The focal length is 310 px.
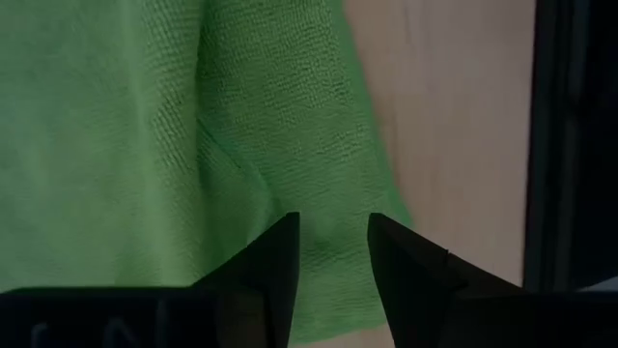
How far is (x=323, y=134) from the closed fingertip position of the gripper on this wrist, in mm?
39

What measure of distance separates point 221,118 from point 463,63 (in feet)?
0.334

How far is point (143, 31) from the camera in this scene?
0.102 m

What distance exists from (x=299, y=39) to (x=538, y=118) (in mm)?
108

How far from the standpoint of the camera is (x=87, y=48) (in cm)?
11.8

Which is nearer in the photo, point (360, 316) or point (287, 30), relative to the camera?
point (287, 30)

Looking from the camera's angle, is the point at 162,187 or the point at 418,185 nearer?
the point at 162,187

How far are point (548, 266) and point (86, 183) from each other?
209 mm

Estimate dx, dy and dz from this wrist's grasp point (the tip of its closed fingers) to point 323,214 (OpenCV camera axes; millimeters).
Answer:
(-5, -3, 23)

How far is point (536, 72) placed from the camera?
13.1cm

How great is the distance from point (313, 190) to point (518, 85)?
0.098 m

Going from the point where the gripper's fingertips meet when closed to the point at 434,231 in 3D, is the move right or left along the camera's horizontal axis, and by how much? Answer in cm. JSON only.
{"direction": "right", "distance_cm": 4.5}

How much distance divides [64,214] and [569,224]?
223 millimetres

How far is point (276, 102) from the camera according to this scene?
0.122 meters

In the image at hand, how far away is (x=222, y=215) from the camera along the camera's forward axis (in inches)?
5.18

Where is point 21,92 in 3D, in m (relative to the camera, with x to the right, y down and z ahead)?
(-0.114, -0.033, 0.122)

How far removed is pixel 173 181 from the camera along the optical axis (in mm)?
115

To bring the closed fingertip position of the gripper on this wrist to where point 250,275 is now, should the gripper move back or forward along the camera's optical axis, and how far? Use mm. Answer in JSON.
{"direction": "back", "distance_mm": 47}

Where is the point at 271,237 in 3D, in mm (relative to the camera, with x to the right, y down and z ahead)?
(-11, 16, 83)

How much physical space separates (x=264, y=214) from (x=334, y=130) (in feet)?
0.150

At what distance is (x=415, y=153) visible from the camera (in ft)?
0.441

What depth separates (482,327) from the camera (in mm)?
50

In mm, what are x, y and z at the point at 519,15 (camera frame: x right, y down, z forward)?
(85, -66, 127)

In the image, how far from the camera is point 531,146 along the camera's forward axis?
13.6 centimetres
